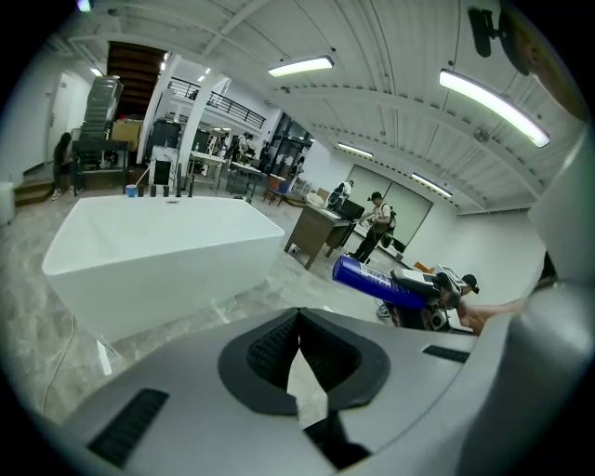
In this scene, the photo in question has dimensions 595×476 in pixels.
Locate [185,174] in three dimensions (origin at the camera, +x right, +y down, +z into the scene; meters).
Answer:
(-2.275, -1.339, 2.285)

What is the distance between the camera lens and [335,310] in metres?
1.414

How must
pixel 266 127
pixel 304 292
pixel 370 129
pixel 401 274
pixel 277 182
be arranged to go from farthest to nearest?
pixel 266 127 → pixel 277 182 → pixel 370 129 → pixel 304 292 → pixel 401 274

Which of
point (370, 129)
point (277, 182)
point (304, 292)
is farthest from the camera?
point (277, 182)

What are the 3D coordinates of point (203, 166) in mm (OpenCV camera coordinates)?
(-2319, -1808, 2888)

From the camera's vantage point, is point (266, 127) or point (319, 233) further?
point (266, 127)

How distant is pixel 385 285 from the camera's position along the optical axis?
199 millimetres

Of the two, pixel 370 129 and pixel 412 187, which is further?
pixel 412 187

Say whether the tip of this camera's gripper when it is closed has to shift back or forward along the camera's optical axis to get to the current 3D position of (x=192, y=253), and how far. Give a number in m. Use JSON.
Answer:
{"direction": "forward", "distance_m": 0.478}

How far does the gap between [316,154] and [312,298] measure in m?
5.434

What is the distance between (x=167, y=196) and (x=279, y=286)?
1.292 meters

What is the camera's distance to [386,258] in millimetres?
4177

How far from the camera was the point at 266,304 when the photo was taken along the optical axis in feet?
3.760

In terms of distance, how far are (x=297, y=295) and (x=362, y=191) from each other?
495.3cm

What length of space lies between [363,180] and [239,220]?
17.279 feet

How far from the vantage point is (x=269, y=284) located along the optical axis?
1.371 metres

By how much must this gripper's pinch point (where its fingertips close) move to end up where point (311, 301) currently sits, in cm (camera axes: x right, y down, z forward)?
(15.3, 60.3, 129.2)

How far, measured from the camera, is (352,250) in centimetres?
347.9

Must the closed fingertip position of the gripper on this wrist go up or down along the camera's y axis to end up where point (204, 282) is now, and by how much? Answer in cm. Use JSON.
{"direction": "down", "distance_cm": 20.4}

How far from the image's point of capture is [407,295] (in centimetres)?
19.2

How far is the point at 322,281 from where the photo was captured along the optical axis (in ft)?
5.873

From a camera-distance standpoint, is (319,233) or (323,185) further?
(323,185)

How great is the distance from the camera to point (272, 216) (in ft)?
10.375

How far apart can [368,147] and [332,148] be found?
1.539 metres

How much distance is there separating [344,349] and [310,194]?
18.973ft

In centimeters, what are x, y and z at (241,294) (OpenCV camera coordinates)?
(-47.7, 47.4, 112.2)

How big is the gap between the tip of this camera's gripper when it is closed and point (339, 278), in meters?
0.119
